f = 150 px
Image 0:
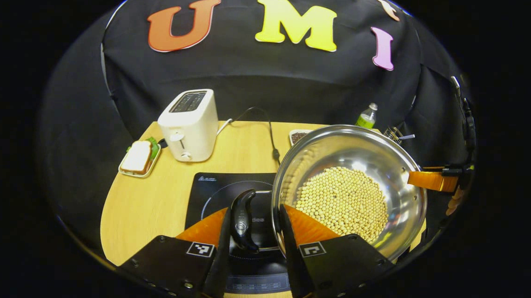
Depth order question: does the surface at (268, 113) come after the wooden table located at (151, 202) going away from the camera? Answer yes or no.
yes
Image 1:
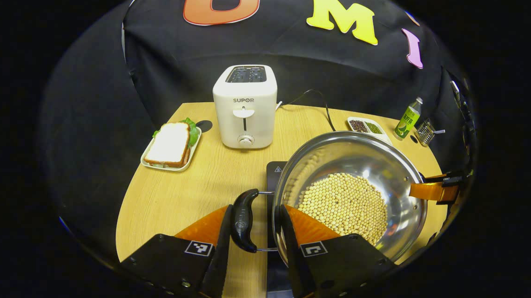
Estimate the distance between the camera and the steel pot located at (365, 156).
21.5 cm
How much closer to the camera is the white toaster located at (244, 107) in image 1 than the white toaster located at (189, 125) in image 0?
5.5 cm
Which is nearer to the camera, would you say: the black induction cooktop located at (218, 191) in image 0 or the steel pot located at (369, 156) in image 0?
the steel pot
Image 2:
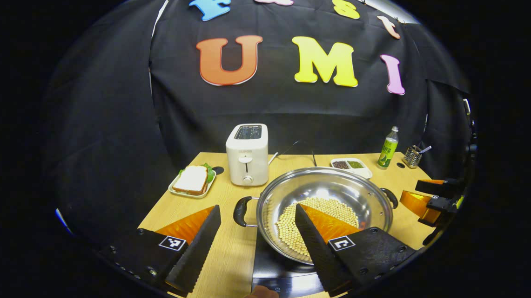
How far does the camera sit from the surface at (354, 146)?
73.8 cm
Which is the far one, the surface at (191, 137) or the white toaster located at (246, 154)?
the surface at (191, 137)
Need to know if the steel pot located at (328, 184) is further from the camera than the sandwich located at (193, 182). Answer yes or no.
no
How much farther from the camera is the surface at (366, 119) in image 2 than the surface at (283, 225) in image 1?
55.4 cm
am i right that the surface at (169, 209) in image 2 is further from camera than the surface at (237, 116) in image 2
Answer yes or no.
no
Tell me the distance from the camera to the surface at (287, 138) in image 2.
72.6 cm
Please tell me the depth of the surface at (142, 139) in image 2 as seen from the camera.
49.6 cm
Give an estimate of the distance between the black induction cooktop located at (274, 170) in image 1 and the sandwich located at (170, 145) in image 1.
22.6 cm
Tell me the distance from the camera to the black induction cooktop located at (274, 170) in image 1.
25.2 cm
